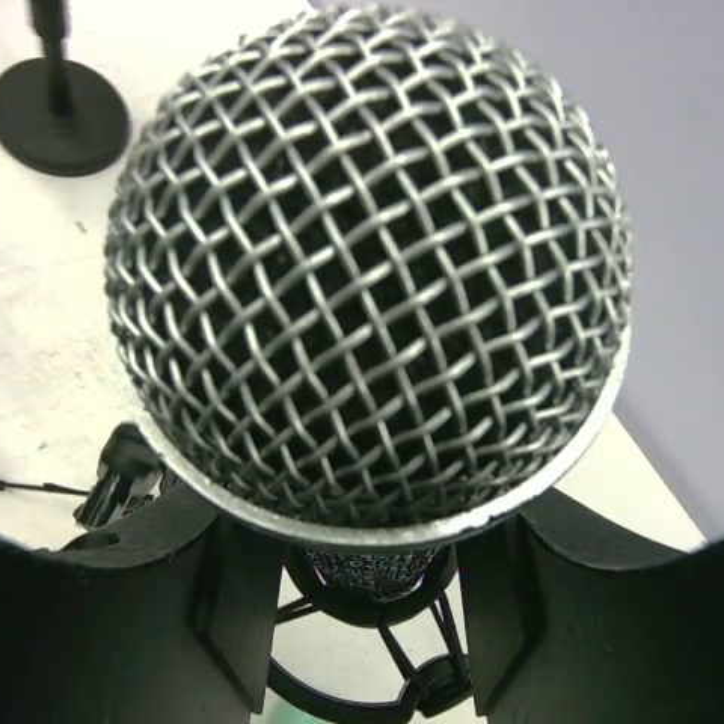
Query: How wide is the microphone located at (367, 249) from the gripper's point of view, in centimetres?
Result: Roughly 6.5 centimetres.
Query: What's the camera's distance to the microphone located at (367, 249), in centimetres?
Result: Roughly 5.9 centimetres from the viewpoint.
